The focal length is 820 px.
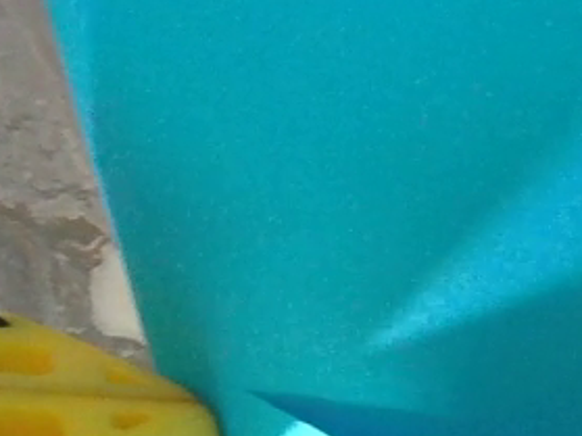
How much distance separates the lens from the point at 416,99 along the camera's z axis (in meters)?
0.081

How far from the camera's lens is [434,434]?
0.090m

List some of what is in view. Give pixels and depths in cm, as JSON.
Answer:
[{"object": "paper", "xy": [545, 88], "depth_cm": 7.1}]

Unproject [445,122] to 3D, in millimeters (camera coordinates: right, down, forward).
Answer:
(15, -9, 79)

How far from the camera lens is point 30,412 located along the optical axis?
105mm

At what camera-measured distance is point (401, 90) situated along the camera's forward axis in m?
0.082

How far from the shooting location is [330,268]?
3.75 inches

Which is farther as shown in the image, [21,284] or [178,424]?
[21,284]

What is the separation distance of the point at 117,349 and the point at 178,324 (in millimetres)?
21

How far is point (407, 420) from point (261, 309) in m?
0.025

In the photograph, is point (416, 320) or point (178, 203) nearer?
point (416, 320)

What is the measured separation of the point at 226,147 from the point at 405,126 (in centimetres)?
2.8

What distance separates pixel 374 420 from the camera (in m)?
0.096

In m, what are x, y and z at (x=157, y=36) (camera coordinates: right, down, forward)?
(-0.017, -0.023, 0.106)

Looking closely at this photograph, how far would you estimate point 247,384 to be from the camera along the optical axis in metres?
0.112

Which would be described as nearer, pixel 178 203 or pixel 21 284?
pixel 178 203

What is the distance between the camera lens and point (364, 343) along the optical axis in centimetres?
9.4

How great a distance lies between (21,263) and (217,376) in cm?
5.4
